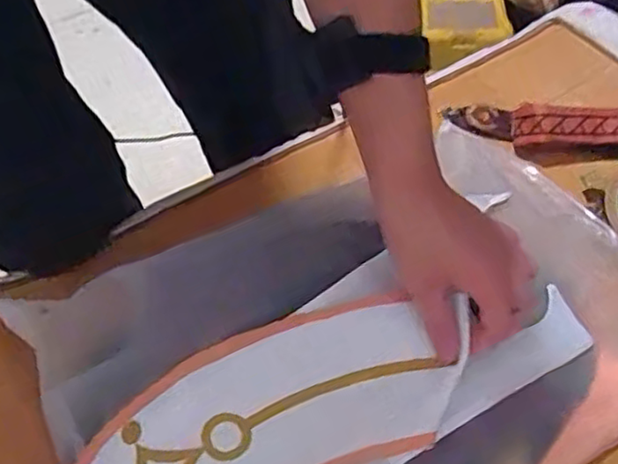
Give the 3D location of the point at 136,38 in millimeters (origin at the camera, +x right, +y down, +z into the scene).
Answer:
(-168, -191, 730)

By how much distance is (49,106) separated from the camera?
2.195ft

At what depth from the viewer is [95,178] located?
2.334ft

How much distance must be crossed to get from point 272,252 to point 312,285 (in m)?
0.048

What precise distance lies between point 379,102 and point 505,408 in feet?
0.779

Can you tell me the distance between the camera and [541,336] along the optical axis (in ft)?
1.566

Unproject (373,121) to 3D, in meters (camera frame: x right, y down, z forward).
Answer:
(0.042, -0.064, 0.401)

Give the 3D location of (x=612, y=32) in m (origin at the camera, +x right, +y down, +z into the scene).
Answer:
(0.367, -0.236, 0.775)

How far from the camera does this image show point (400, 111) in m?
0.396

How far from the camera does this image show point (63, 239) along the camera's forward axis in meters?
0.689

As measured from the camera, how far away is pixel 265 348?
1.620 feet

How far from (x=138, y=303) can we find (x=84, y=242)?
0.202 meters

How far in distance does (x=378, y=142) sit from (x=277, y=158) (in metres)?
0.316

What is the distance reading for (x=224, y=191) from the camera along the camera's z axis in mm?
705

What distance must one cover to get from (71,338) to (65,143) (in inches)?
9.60

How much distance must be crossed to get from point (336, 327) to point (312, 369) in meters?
0.036

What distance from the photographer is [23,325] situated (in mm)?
512

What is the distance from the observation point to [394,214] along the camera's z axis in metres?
0.412
